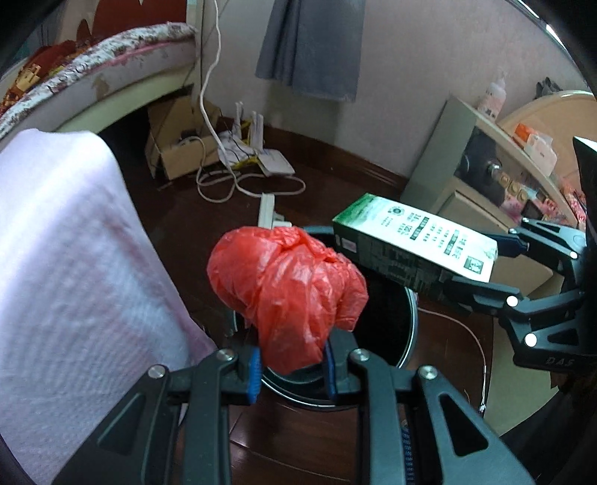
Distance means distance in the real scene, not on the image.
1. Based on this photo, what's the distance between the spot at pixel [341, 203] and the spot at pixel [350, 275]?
657 millimetres.
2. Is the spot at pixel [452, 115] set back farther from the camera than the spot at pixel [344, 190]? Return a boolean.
False
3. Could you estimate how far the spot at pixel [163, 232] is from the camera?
578 millimetres.
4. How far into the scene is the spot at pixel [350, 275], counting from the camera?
110 millimetres.
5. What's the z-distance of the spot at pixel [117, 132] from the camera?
594 millimetres.
